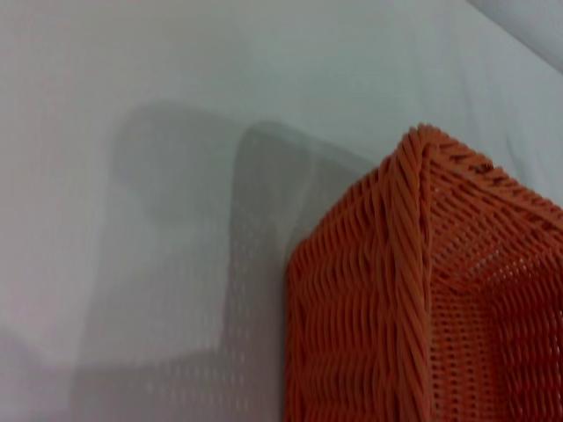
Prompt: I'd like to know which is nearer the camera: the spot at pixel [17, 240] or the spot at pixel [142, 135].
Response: spot at pixel [17, 240]

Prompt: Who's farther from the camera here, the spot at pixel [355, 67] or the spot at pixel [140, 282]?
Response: spot at pixel [355, 67]

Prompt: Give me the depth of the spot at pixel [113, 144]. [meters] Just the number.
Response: 0.232

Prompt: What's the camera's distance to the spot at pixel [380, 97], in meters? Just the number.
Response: 0.387

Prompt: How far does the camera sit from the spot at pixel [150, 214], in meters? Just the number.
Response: 0.234

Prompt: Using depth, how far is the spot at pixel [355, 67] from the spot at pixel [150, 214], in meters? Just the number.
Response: 0.205

